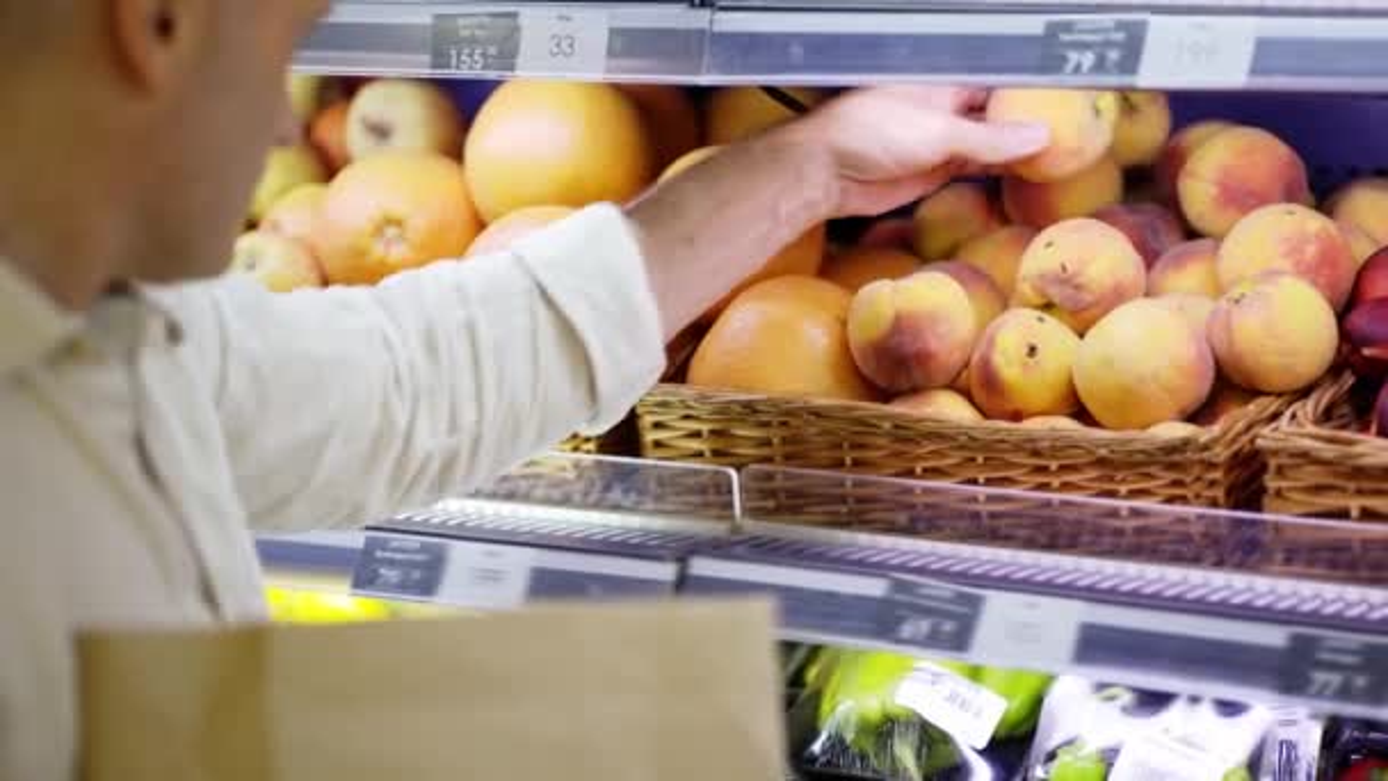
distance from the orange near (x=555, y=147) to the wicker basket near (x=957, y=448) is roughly 0.33 metres
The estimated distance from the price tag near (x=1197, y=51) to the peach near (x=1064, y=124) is 0.22 metres.
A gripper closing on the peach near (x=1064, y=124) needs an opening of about 0.07 metres.
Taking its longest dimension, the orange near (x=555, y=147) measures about 0.11 metres.
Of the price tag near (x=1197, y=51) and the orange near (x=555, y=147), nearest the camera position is the price tag.
